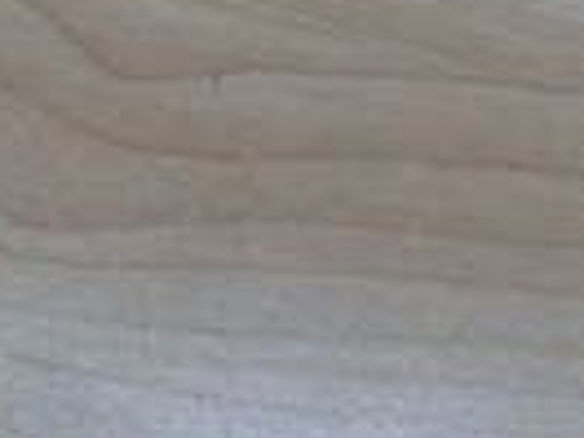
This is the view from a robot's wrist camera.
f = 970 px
checking depth order, the surface at column 334, row 342 or the surface at column 471, row 90 nearer the camera?
=> The surface at column 334, row 342.
Length of the straight line joining the surface at column 272, row 227 and the surface at column 303, row 249? A rough figure will do.
=> 5 millimeters.
Q: distance between the surface at column 471, row 90 and the surface at column 126, row 316? A rough figure will do.
=> 55 millimeters.
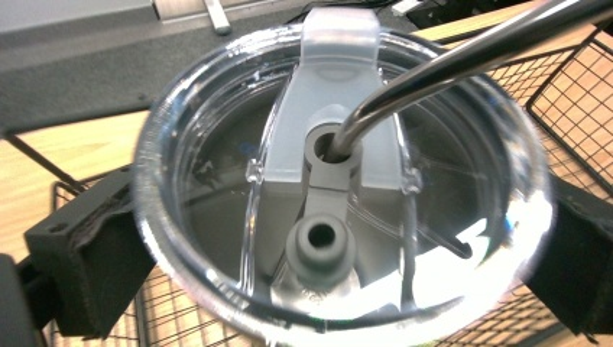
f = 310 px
checking depth order, the surface at column 29, row 113 or the surface at column 101, row 46 nearer the camera?
=> The surface at column 29, row 113.
Length of the straight line joining the surface at column 567, row 123 and the surface at column 16, row 67? A rough figure will do.
=> 1763 millimeters.
Q: distance between the surface at column 39, row 94 and the surface at column 51, row 87? A rough figure will do.
=> 48 millimeters.
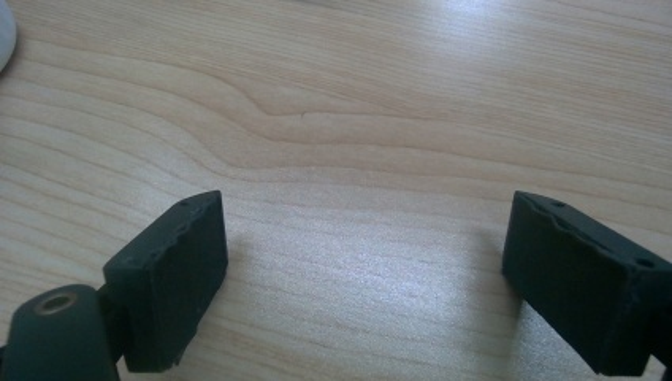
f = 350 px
checking depth order, the surface at column 233, row 362 or the surface at column 265, row 173 nearer the camera?
=> The surface at column 233, row 362.
Length of the straight line joining the surface at column 160, row 332 and the surface at column 281, row 297? A rough figure will do.
=> 41 millimeters.
Q: distance between the surface at column 233, row 362 and the surface at column 447, row 146? A rough figure will do.
=> 98 millimeters.
